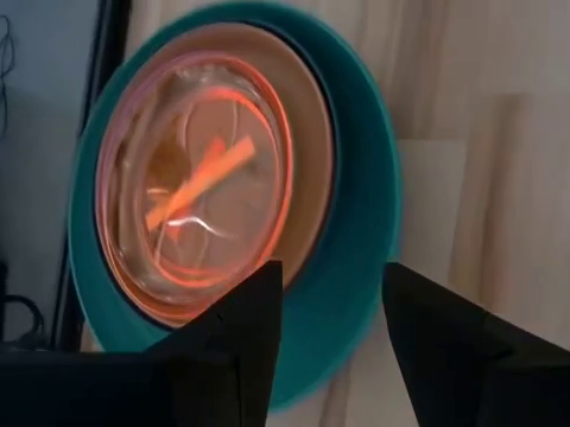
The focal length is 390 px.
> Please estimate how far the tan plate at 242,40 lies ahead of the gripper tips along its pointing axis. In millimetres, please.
Still 132mm.
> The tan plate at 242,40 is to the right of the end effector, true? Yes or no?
no
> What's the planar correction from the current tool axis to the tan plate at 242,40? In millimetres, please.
The gripper should go 44mm to the left and 75mm up.
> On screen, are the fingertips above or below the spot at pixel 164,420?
The fingertips appear above the spot at pixel 164,420 in the picture.
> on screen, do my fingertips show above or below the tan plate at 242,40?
In the photo, the fingertips are below the tan plate at 242,40.
